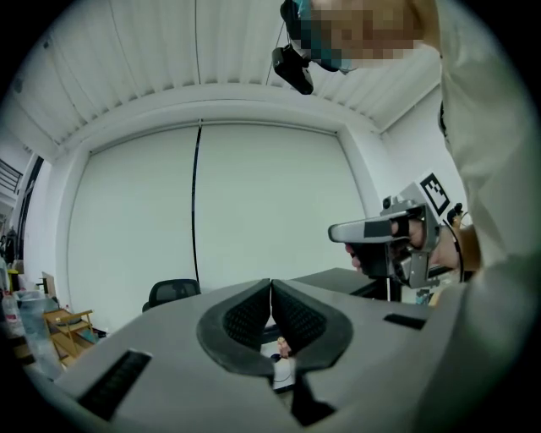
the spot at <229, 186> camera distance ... 1.02 meters.
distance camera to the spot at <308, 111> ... 1.23 meters.
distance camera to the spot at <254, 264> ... 0.92 meters.
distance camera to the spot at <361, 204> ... 1.32 meters.
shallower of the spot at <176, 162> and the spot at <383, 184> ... The spot at <176, 162>.
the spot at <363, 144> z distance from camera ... 1.34 meters.
